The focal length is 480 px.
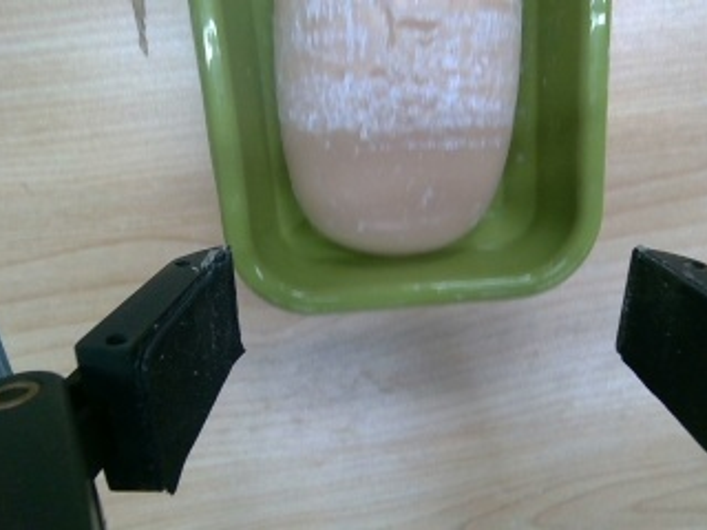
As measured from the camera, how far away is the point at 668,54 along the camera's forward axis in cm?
13.6

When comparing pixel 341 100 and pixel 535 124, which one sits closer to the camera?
pixel 341 100

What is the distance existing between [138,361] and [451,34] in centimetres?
9.2

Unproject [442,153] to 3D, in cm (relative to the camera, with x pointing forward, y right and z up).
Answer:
(11.3, 2.1, 2.6)

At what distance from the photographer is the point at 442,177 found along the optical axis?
0.12 meters

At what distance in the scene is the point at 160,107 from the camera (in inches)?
5.68

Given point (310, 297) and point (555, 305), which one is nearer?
point (310, 297)

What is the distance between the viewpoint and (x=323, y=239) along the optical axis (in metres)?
0.14

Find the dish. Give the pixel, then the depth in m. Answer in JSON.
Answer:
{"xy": [398, 283], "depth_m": 0.118}

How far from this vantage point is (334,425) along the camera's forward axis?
170mm

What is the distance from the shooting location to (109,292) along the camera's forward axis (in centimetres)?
15.9

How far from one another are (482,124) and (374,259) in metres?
0.04

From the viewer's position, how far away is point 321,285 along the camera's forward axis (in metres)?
0.12

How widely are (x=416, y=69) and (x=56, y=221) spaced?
0.12 metres

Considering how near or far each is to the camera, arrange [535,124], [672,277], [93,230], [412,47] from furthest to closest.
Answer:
1. [93,230]
2. [535,124]
3. [412,47]
4. [672,277]

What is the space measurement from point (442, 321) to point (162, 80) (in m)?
0.11

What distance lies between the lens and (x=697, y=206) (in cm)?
14.7

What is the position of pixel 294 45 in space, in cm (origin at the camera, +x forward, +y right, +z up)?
(10.8, -1.3, 4.9)
